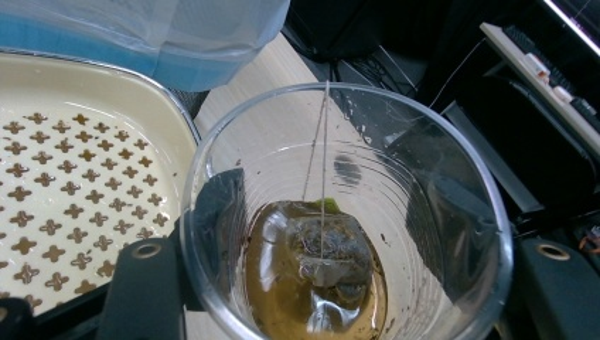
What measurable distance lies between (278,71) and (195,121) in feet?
0.62

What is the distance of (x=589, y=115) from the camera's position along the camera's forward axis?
1222 millimetres

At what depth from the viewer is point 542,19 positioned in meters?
1.38

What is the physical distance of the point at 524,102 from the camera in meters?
0.85

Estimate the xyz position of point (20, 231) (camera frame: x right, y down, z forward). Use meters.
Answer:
(-0.121, 0.026, 0.132)

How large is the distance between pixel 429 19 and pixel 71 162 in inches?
91.59

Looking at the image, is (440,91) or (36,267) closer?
(36,267)

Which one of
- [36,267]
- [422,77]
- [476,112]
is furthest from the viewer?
[422,77]

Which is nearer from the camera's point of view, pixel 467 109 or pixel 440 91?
pixel 467 109

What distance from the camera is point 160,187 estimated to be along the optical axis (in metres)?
0.18

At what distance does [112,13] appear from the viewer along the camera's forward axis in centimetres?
15.5

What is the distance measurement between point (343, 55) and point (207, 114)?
179.8cm

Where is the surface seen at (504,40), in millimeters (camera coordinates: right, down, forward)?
(877, -556, 1298)

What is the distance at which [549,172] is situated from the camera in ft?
2.94

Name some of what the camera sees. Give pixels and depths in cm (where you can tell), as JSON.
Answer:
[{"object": "cream basket", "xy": [72, 176], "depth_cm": 15.5}, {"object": "wet tea bag", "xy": [329, 251]}, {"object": "cup", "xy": [426, 176]}]

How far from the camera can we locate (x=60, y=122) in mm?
166

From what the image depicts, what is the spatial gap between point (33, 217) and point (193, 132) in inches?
3.28

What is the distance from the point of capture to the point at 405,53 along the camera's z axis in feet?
7.46
